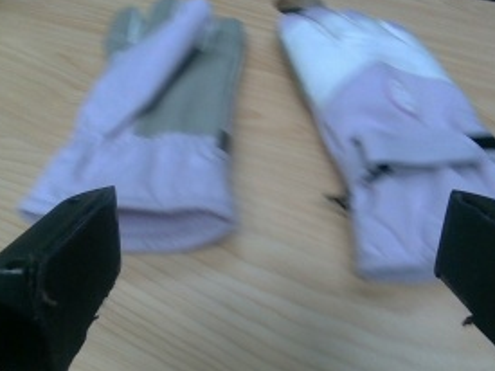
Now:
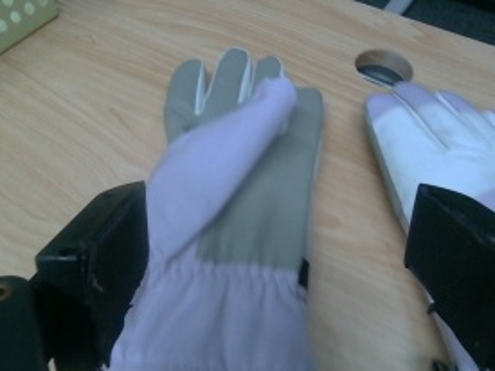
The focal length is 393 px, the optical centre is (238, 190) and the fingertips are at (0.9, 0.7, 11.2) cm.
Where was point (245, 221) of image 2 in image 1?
[173, 108]
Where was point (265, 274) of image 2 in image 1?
[188, 139]
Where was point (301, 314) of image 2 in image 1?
[220, 163]
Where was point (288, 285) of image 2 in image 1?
[208, 145]
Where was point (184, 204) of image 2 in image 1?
[120, 98]
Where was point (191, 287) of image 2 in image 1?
[126, 152]
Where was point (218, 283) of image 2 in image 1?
[149, 147]
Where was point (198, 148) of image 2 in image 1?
[130, 59]
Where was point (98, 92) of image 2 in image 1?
[47, 42]
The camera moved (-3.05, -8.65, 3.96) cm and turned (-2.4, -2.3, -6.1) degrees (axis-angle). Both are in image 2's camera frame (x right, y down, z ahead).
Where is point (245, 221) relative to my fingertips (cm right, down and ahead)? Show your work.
Same point in image 1: (173, 108)
Lens distortion: small
Without the rotation = (173, 108) rotated by (2.4, 2.3, 6.1) degrees = (198, 86)
Shift in y = 86 - 221 = -135 px
Pixels from centre = 86 - 190 = -104 px
Depth = (focal length * move down - pixels from centre * move ahead) / shift = (393 * (-8.65) - (-104) * 3.96) / (-135) = (-3399.45 - (-411.84)) / (-135) = -2987.61 / (-135) = 22.1 cm
Right of the camera = (x - centre x) * depth / focal length = (245 - 238) * 22.1 / 393 = 0.4 cm
Down from the camera = (y - centre y) * depth / focal length = (221 - 190) * 22.1 / 393 = 1.7 cm
Offset = (right, down, depth) - fingertips = (0.4, 1.7, 22.1) - (0.9, 0.7, 11.2) = (-0.5, 1.0, 10.9) cm
Between the fingers? no
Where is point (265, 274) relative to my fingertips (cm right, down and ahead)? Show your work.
Same point in image 1: (188, 139)
Lens distortion: small
Without the rotation = (188, 139) rotated by (2.4, 2.3, 6.1) degrees = (210, 118)
Shift in y = 118 - 274 = -156 px
Pixels from centre = 118 - 190 = -72 px
Depth = (focal length * move down - pixels from centre * move ahead) / shift = (393 * (-8.65) - (-72) * 3.96) / (-156) = (-3399.45 - (-285.12)) / (-156) = -3114.33 / (-156) = 20.0 cm
Right of the camera = (x - centre x) * depth / focal length = (265 - 238) * 20.0 / 393 = 1.4 cm
Down from the camera = (y - centre y) * depth / focal length = (274 - 190) * 20.0 / 393 = 4.3 cm
Offset = (right, down, depth) - fingertips = (1.4, 4.3, 20.0) - (0.9, 0.7, 11.2) = (0.5, 3.6, 8.8) cm
Between the fingers? no
